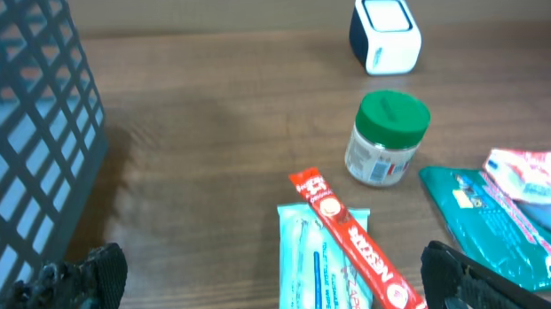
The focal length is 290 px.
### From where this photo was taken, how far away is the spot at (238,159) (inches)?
13.3

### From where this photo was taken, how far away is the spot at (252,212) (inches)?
11.4

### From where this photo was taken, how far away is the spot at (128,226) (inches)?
10.8

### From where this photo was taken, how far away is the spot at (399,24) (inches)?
18.0

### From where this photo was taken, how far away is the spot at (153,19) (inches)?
21.8

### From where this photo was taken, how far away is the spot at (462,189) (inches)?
11.7

